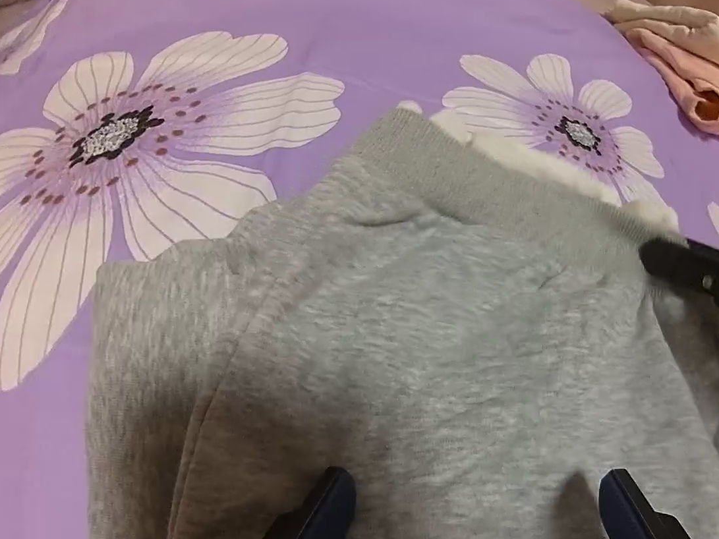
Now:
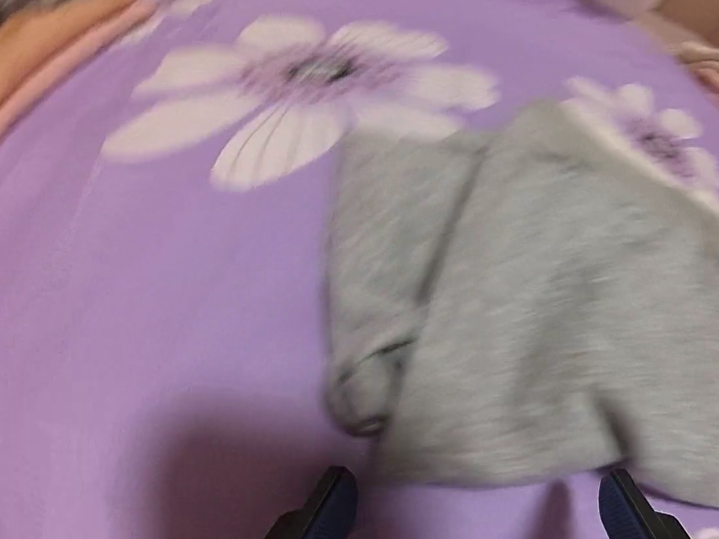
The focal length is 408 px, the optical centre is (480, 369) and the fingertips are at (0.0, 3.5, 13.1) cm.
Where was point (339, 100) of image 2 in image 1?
[117, 185]
